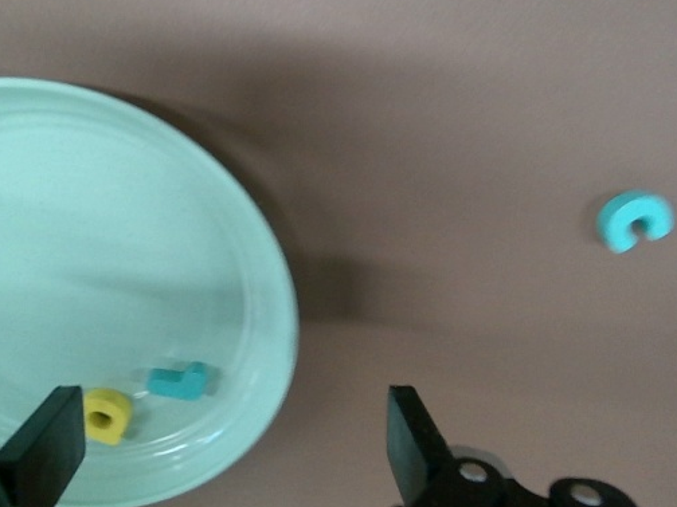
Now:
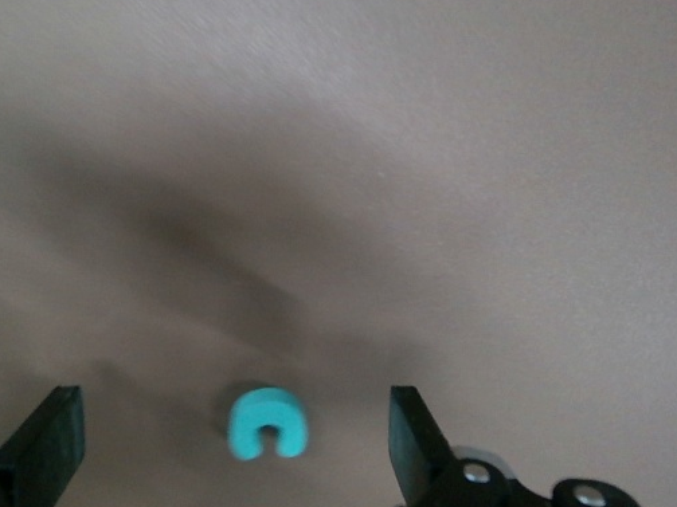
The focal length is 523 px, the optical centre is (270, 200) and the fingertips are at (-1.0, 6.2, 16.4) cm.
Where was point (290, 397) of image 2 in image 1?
[653, 194]
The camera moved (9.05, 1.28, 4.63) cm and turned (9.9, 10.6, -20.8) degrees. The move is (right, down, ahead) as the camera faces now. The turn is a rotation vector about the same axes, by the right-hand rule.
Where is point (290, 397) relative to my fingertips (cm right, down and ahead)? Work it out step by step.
In image 1: (653, 194)
Lens distortion: small
Without the rotation = (653, 194) rotated by (-9.9, -10.6, 20.8) degrees = (496, 390)
Parallax in x = 496 − 290 = 206 px
Pixels from centre = 496 − 270 = 226 px
Depth = (focal length × move right − pixels from centre × move ahead) / parallax = (523 × 9.05 − 226 × 4.63) / 206 = (4733.15 − 1046.38) / 206 = 3686.77 / 206 = 17.9 cm
Right of the camera = (x − centre x) × depth / focal length = (290 − 270) × 17.9 / 523 = 0.7 cm
Down from the camera = (y − centre y) × depth / focal length = (397 − 200) × 17.9 / 523 = 6.7 cm
Offset = (right, down, depth) − fingertips = (0.7, 6.7, 17.9) − (-1.0, 6.2, 16.4) = (1.7, 0.5, 1.5) cm
Would closing now pinch that exact spot? maybe
